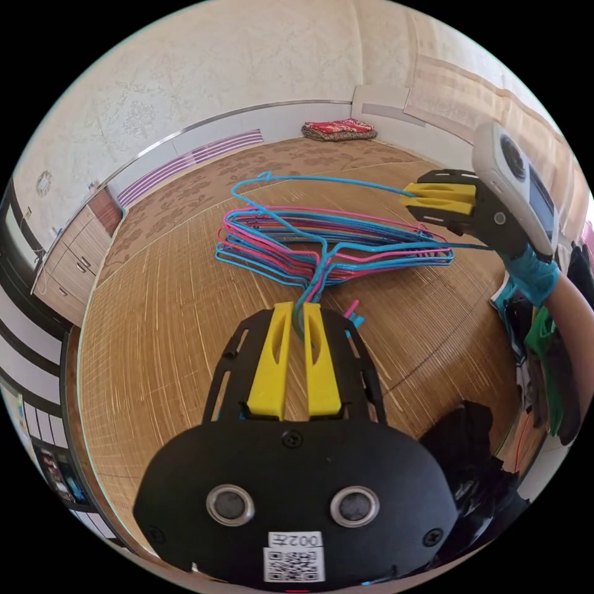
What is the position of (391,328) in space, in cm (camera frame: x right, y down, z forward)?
(19.7, 5.6, 34.2)

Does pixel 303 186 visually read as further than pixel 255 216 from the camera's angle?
Yes

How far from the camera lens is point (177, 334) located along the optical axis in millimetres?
381

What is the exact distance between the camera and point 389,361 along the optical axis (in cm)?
30.7

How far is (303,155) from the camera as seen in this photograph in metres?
1.031

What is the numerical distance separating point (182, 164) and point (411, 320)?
2128 millimetres

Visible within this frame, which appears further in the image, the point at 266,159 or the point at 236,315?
the point at 266,159

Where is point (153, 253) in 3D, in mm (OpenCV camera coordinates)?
(-646, -212, 592)

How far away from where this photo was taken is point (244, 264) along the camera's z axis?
18.46 inches

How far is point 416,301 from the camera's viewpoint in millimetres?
369

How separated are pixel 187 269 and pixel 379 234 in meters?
0.571

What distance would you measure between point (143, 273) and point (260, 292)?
0.555m

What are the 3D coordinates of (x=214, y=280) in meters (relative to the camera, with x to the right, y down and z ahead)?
(-0.240, -0.061, 0.458)

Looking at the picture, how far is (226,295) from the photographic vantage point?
0.425m

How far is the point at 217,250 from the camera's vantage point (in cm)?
48.4

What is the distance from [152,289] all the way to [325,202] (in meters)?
0.720

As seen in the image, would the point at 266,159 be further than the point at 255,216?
Yes

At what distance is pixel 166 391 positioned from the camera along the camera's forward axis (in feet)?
1.005

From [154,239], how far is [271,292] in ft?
2.478

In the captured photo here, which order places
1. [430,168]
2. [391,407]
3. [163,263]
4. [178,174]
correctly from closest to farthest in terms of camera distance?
1. [391,407]
2. [163,263]
3. [430,168]
4. [178,174]

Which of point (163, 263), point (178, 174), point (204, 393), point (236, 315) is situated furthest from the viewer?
point (178, 174)

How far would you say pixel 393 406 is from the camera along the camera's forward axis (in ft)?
0.854

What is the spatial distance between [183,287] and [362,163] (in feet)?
3.986
